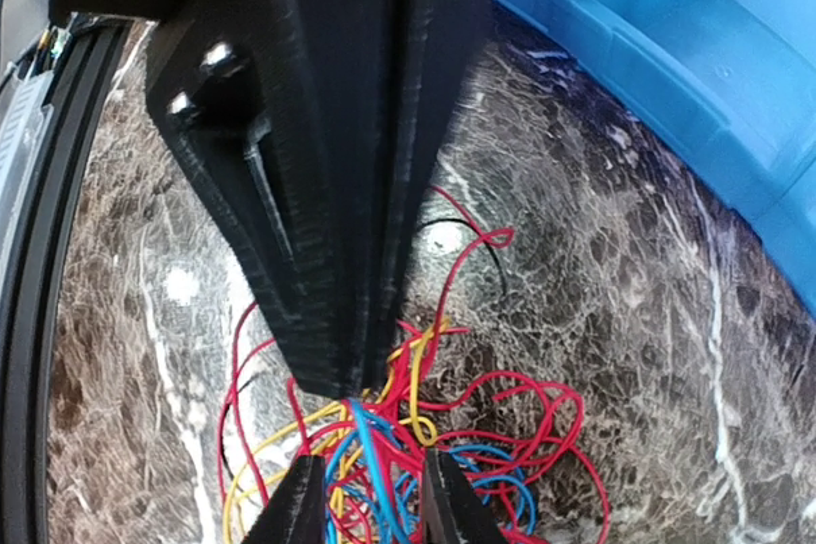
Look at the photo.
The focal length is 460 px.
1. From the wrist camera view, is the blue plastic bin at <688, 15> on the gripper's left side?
no
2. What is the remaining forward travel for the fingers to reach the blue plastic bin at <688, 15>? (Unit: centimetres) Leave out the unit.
25
